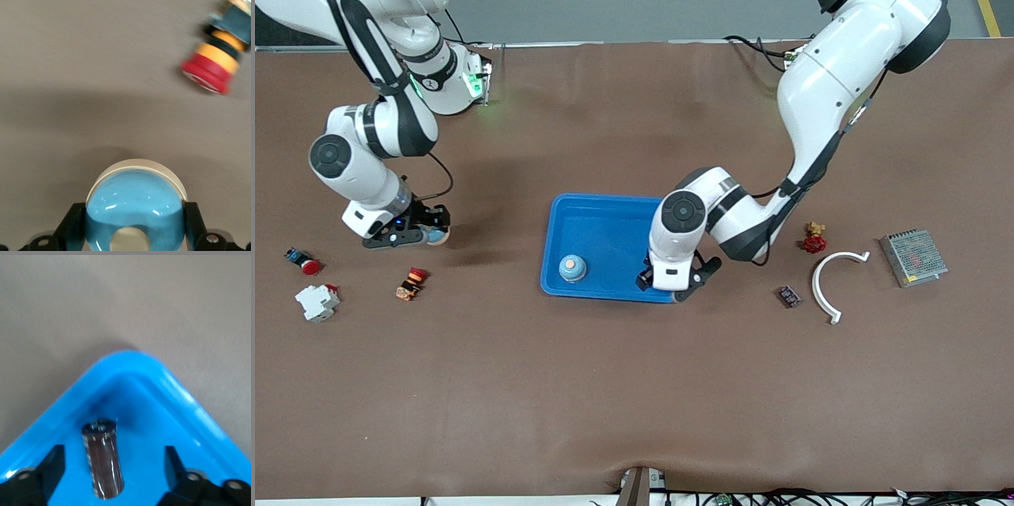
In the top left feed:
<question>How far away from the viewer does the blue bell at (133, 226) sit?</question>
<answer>About 5.1 inches from the camera.</answer>
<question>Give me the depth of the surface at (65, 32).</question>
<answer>Maybe 8.2 inches.</answer>
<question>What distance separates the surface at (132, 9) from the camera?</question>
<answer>Maybe 7.8 inches.</answer>
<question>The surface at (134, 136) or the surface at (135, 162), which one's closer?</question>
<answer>Going with the surface at (135, 162).</answer>
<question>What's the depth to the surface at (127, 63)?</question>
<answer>Around 8.1 inches.</answer>
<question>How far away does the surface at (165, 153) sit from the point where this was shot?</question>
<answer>I'd say 8.5 inches.</answer>
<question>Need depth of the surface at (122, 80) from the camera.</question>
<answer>Roughly 8.2 inches.</answer>
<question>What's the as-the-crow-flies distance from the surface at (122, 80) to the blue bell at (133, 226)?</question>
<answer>Around 4.6 inches, point to point.</answer>
